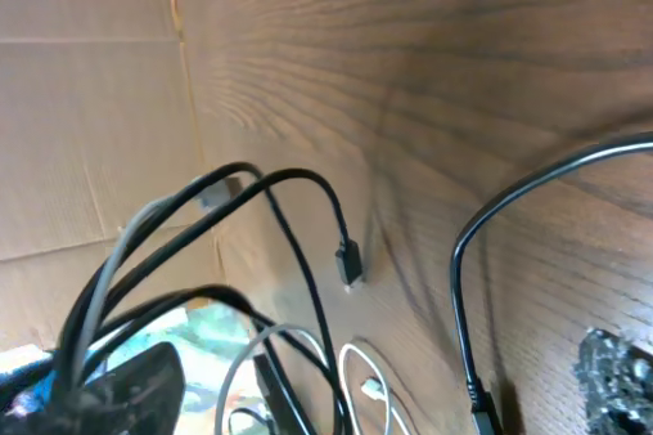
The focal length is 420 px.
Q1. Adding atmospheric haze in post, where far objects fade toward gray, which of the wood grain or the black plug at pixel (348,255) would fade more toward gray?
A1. the black plug

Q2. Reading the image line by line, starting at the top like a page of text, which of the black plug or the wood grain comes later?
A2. the black plug

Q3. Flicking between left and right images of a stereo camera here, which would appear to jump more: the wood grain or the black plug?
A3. the wood grain

